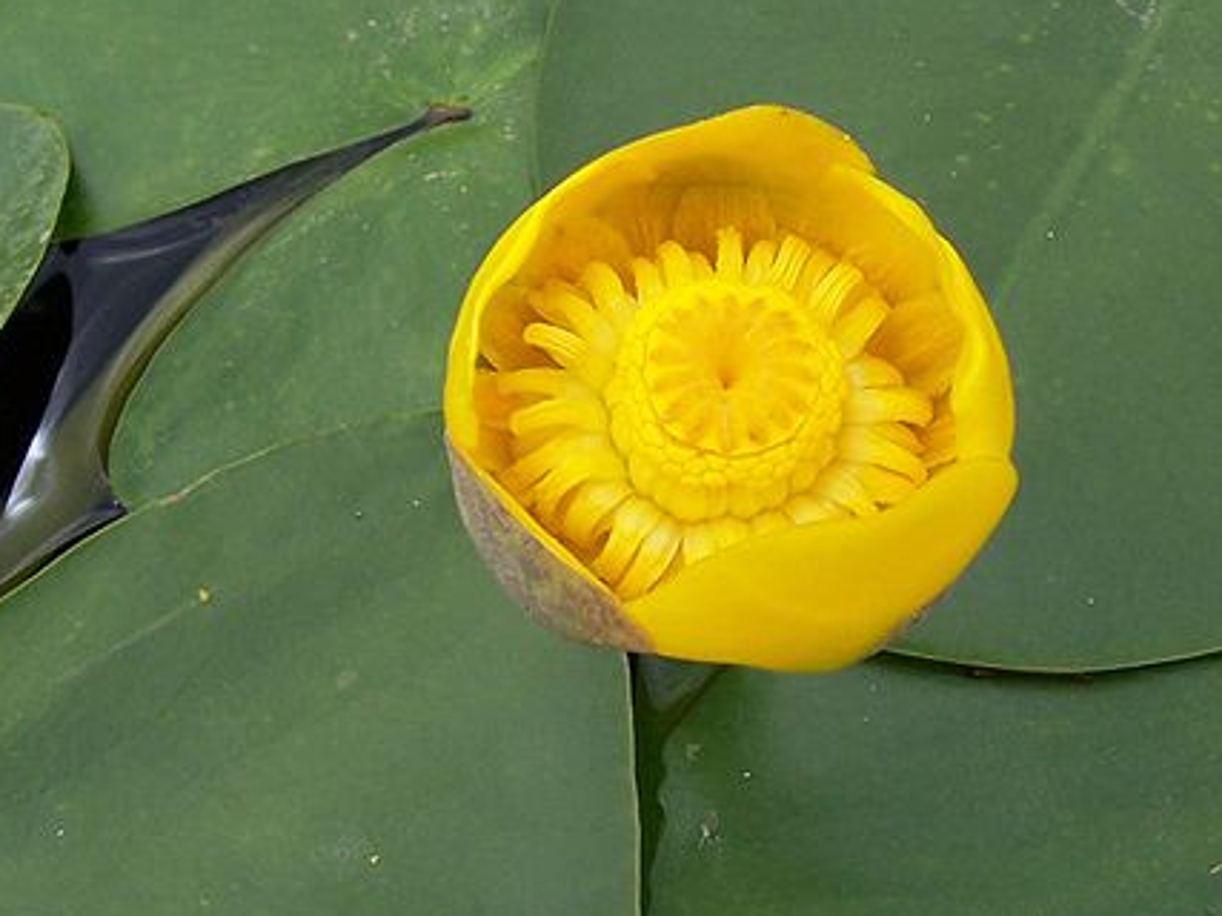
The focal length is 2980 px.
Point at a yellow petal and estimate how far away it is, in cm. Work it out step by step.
Position in the image: (828, 579)
Edge pixels: (651, 645), (1011, 496)
Size in pixels = √((1011 − 651)² + (645 − 496)²) = 390 px
Physical size ≈ 3.3 cm
Depth = focal length × physical size / size in pixels = 2980 × 3.3 / 390 = 25.2 cm
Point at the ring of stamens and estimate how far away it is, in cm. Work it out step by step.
Position in the image: (708, 405)
Edge pixels: (507, 439), (897, 370)
Size in pixels = √((897 − 507)² + (439 − 370)²) = 396 px
Physical size ≈ 3.7 cm
Depth = focal length × physical size / size in pixels = 2980 × 3.7 / 396 = 27.8 cm
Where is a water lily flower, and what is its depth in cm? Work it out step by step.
Position in the image: (731, 399)
Edge pixels: (456, 330), (1011, 473)
Size in pixels = √((1011 − 456)² + (473 − 330)²) = 573 px
Physical size ≈ 5.3 cm
Depth = focal length × physical size / size in pixels = 2980 × 5.3 / 573 = 27.6 cm
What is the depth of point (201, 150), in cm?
34.2
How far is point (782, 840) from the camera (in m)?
0.30
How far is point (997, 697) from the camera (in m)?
0.30
